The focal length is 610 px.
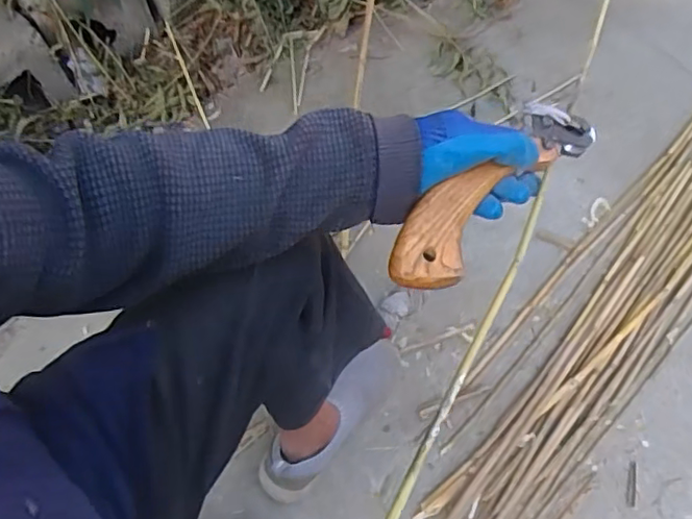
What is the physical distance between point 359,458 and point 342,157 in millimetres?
611

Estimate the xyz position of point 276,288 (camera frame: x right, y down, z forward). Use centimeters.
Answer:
(-5.6, 2.3, 49.3)

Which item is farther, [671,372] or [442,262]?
[671,372]

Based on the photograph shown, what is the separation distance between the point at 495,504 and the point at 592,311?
0.337 m

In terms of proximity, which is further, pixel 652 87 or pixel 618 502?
pixel 652 87

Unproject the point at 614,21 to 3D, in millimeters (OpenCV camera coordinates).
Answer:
(540, -479, 1220)

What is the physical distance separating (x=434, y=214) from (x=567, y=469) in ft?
1.970

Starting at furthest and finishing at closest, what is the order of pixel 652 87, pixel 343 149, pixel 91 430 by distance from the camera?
pixel 652 87, pixel 91 430, pixel 343 149

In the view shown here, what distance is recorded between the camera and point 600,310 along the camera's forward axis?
0.962 meters

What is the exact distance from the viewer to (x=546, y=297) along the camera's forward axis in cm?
97.6

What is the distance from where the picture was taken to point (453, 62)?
1.198 meters

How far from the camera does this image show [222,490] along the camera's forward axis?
34.64 inches

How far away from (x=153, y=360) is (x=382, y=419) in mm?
519

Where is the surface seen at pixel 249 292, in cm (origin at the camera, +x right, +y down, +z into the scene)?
(-7.5, 2.6, 48.0)

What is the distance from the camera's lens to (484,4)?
1.260 metres

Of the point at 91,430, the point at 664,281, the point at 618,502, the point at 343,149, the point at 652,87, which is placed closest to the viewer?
the point at 343,149

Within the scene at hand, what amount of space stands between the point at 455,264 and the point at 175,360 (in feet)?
0.763

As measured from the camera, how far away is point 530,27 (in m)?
1.272

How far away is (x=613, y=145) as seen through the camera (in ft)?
3.587

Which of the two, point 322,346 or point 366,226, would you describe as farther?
point 366,226

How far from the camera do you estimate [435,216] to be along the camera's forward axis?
43.7 centimetres

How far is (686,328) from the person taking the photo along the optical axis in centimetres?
95.0

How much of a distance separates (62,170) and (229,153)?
10.0 cm
